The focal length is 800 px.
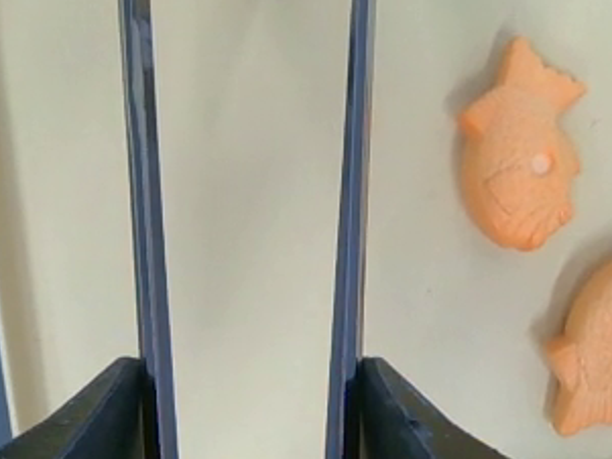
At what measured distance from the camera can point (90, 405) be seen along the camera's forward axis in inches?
4.42

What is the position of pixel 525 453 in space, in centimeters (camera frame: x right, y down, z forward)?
(7.3, 7.5, 26.6)

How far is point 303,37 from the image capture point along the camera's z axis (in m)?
0.25

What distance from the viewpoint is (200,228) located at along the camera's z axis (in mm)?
252

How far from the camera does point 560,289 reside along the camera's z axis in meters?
0.26

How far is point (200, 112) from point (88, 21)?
44 mm

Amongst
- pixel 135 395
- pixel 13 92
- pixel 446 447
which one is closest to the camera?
pixel 446 447

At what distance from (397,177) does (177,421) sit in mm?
106

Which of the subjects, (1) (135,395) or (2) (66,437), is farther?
(1) (135,395)

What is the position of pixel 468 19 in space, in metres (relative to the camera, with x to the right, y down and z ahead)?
(0.050, -0.065, 0.253)

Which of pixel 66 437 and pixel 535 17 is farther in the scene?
pixel 535 17

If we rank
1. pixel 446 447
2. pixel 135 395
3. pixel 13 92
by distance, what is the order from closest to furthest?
1. pixel 446 447
2. pixel 135 395
3. pixel 13 92

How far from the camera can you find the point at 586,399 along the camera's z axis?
0.831 ft

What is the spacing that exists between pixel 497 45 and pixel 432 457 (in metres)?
0.18

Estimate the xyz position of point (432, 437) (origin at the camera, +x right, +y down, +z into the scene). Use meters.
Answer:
(0.016, 0.027, 0.103)

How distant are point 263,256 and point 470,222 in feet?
0.22

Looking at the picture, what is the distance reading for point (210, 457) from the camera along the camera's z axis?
258mm

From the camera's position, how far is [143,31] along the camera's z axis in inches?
9.65

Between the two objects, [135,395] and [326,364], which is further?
[326,364]

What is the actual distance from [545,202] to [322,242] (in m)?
0.07

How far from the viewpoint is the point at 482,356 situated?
0.859ft

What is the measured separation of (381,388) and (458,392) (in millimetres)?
146

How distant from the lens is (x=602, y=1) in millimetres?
255
